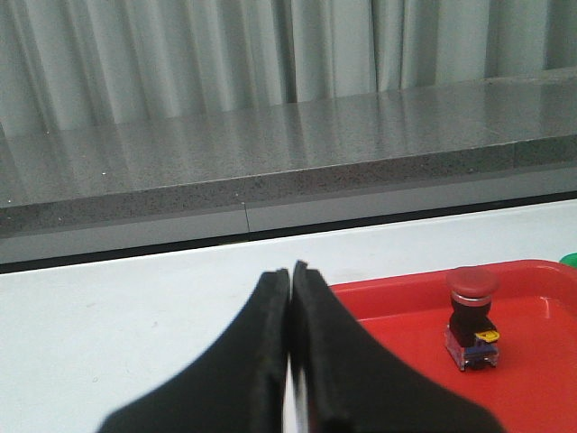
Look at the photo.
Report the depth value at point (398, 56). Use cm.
Looks like 117.7 centimeters.
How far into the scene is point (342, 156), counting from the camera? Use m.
Roughly 0.654 meters.
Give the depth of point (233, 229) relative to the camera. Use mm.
Maybe 646 millimeters.
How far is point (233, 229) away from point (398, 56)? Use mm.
Around 772 millimeters, point to point.
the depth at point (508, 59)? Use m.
Somewhere near 1.236 meters.
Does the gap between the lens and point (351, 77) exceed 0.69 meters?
Yes
